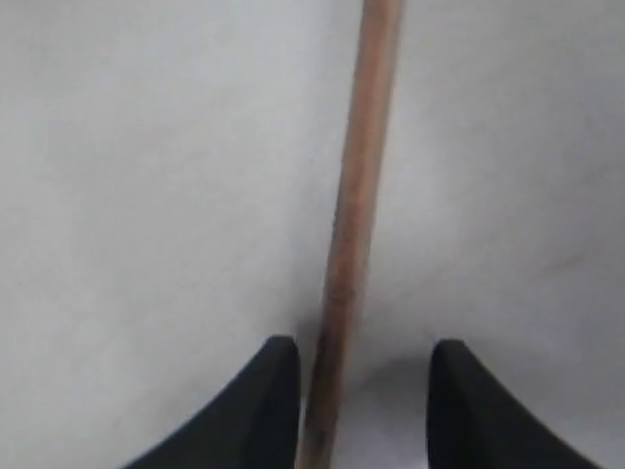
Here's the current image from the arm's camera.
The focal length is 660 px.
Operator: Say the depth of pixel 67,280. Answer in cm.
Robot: Maybe 14.0 cm.
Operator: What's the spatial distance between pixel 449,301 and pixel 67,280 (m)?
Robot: They're about 0.079 m apart.
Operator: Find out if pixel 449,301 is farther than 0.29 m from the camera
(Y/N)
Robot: N
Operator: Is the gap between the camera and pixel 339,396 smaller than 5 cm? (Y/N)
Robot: N
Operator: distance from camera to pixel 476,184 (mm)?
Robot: 115 mm or so.
